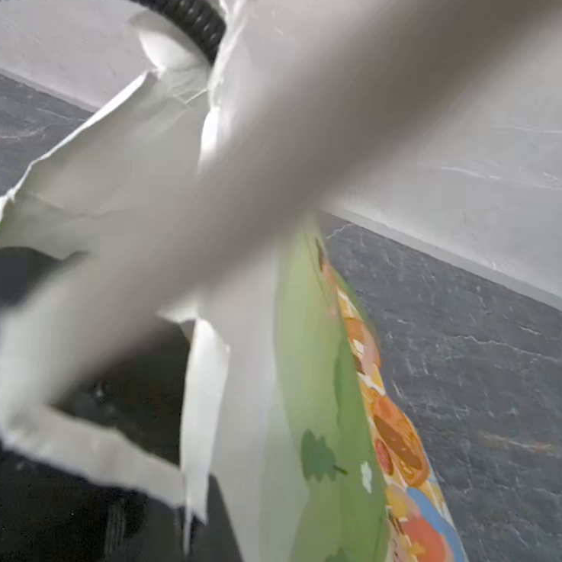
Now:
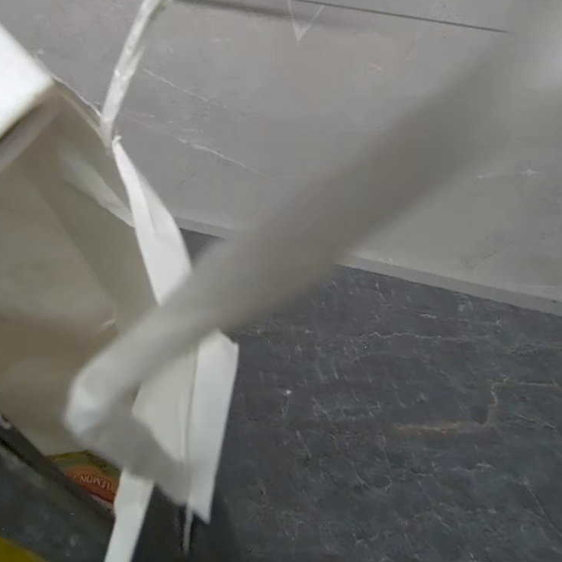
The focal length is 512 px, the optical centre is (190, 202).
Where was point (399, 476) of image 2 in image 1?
[479, 483]
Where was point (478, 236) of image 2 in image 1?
out of view
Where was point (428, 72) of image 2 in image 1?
out of view
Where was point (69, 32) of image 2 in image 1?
out of view
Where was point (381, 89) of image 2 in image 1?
[528, 86]
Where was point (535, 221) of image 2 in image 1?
out of view
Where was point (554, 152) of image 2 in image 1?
out of view
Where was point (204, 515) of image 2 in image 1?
on the gripper
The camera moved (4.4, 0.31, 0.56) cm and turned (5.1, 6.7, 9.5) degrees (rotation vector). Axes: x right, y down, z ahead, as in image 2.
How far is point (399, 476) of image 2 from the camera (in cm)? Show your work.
Same point in image 1: (479, 483)
Lens distortion: small, but non-square pixels can throw off triangulation
Depth ≈ 35.2 cm
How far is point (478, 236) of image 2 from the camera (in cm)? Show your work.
Same point in image 1: out of view, so can't triangulate
Depth ≈ 51.2 cm
